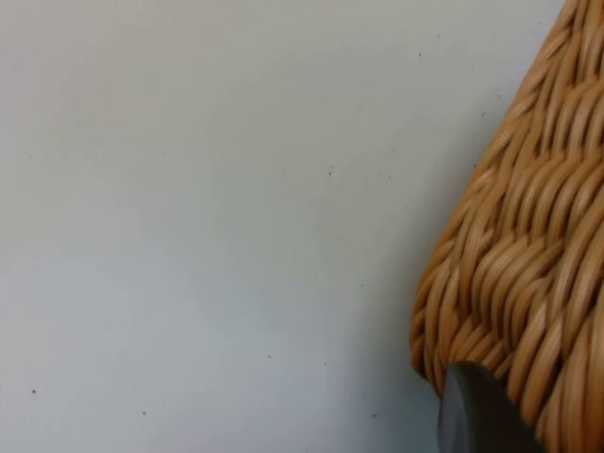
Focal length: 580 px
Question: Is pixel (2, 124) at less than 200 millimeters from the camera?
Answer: yep

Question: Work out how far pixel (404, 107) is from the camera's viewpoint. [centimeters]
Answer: The depth is 23.3 centimeters.

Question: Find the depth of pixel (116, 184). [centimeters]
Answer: The depth is 17.9 centimeters.

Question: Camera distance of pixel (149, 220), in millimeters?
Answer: 186 millimeters or so.

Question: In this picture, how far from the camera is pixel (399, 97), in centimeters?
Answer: Around 23.0 centimeters.

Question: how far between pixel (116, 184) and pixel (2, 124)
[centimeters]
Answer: approx 3.5 centimeters

